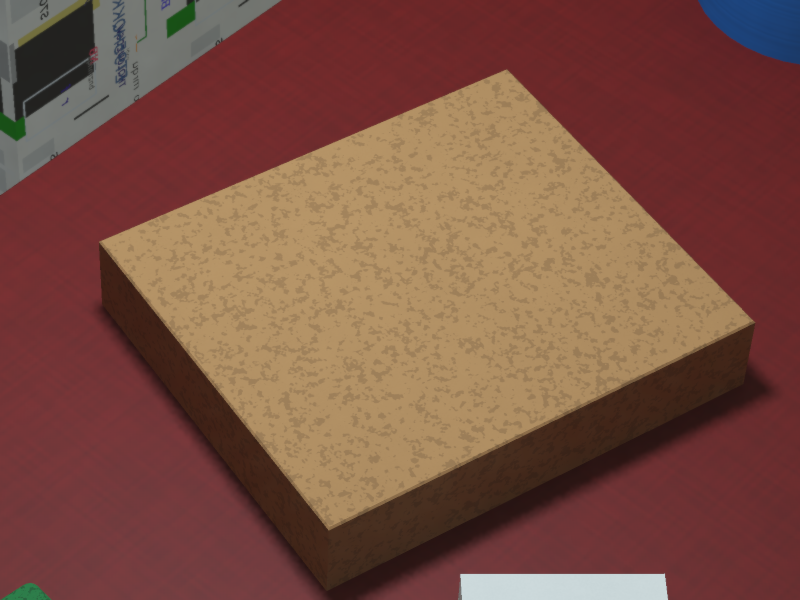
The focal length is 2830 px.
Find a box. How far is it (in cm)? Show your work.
Pixel: (421, 323)
Edge pixels: (196, 424), (639, 204)
Size in pixels = sqrt((639 - 196)^2 + (424 - 204)^2) = 495 px
True size: about 20.2 cm
Distance from the camera = focal length * true size / size in pixels = 2830 * 20.2 / 495 = 115.5 cm
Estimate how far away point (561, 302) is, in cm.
111.0
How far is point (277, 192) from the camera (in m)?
1.146
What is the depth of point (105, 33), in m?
2.258
